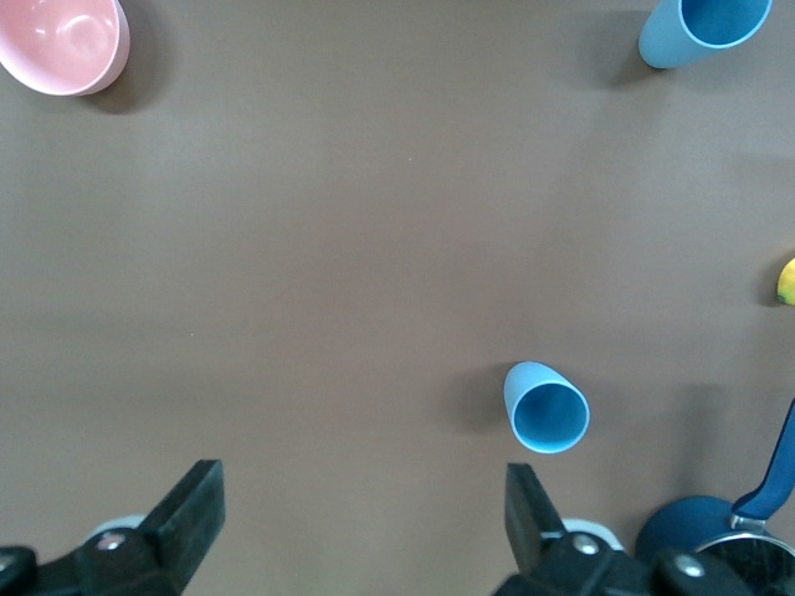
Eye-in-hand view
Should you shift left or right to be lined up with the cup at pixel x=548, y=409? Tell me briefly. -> Confirmed: right.
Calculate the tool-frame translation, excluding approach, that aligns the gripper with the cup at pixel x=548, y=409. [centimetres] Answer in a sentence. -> The gripper should go 18.5cm right and 11.1cm down.
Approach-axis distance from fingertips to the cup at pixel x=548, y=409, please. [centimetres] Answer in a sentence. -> It's 37.9cm.
